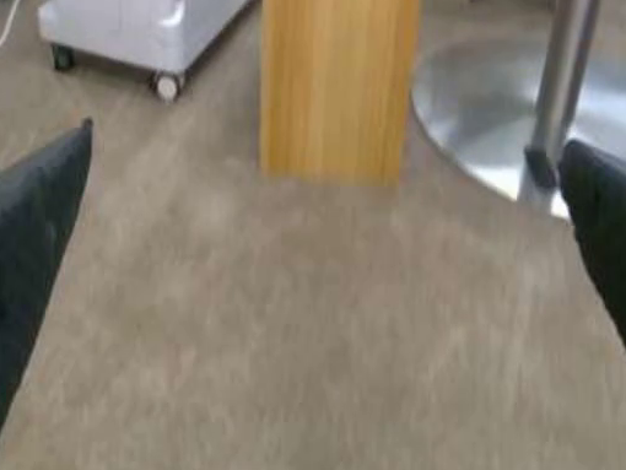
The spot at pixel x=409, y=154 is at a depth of 108 cm.
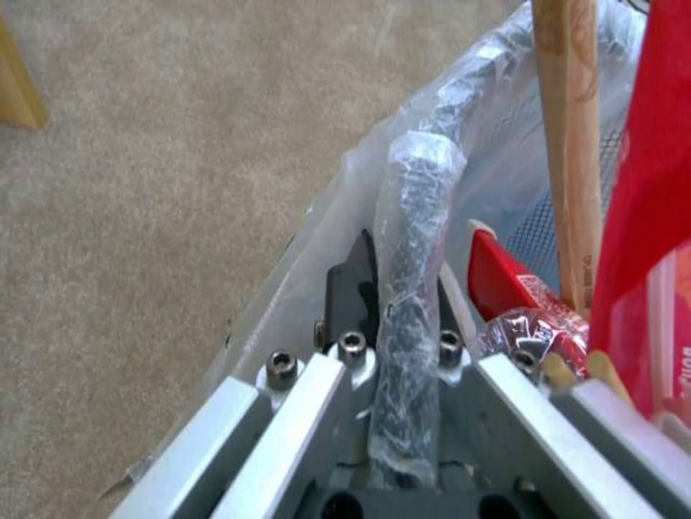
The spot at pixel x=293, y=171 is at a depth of 60 cm.
